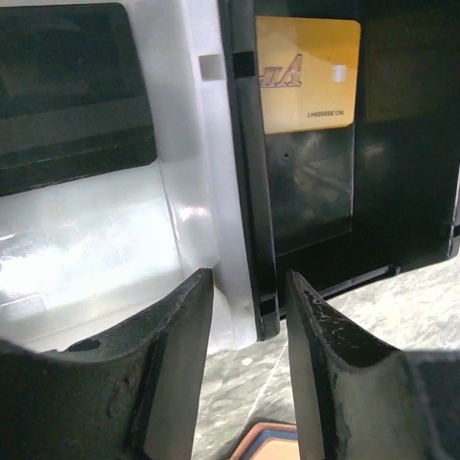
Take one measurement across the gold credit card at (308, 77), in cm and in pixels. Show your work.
Physical size ≈ 5.4 cm
Edges: (308, 18), (308, 129)
Size in the image = 129 − 18 = 111 px
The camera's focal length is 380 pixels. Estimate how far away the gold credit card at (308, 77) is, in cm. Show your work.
Depth = focal length × physical size / size in the image = 380 × 5.4 / 111 = 18.5 cm
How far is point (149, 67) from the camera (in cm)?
14.9
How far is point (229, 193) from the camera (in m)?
0.123
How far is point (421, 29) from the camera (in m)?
0.178
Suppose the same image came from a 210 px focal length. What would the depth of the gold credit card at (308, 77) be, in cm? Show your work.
Depth = focal length × physical size / size in the image = 210 × 5.4 / 111 = 10.2 cm
